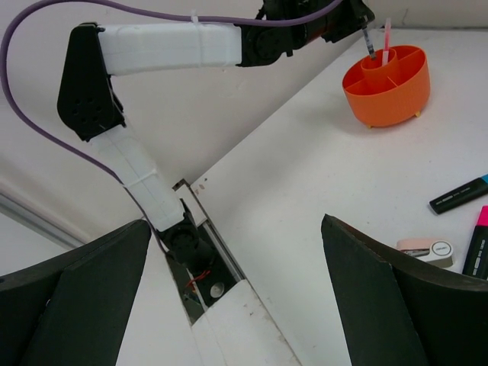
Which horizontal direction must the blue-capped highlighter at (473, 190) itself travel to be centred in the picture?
Left
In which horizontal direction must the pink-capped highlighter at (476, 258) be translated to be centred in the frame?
Left
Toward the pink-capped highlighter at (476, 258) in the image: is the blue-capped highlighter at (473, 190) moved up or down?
Down
